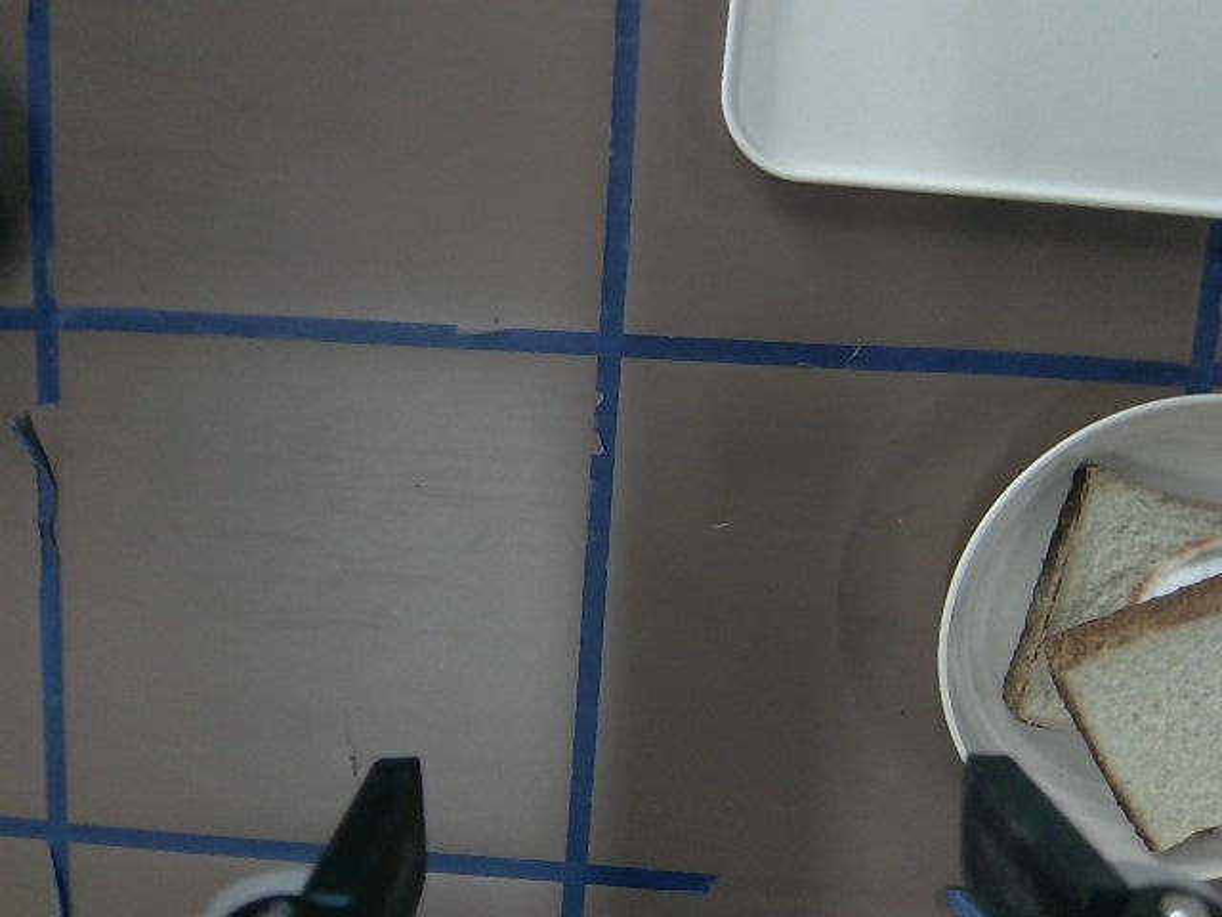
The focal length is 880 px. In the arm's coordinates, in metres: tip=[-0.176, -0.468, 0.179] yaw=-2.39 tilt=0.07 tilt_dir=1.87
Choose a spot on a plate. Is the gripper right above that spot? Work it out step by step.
Plate: at (1165, 444)
Spot straight below the gripper: (662, 529)
Offset right in the image ≈ 0.188 m
Offset up in the image ≈ 0.033 m
Image right, in the arm's axes = (cos(yaw), sin(yaw)) = (cos(-2.39), sin(-2.39)) = (-0.731, -0.683)
Image up, in the arm's axes = (-sin(yaw), cos(yaw)) = (0.683, -0.731)
Move = offset right · image right + offset up · image up = 0.188 · (-0.731, -0.683) + 0.033 · (0.683, -0.731) = (-0.115, -0.153) m
Goal = tip + move = (-0.176, -0.468) + (-0.115, -0.153) = (-0.291, -0.621) m
Length of the move = √((-0.115)² + (-0.153)²) = 0.191 m
Lined up (within 0.02 m)? 0.191 ≥ 0.02, so no
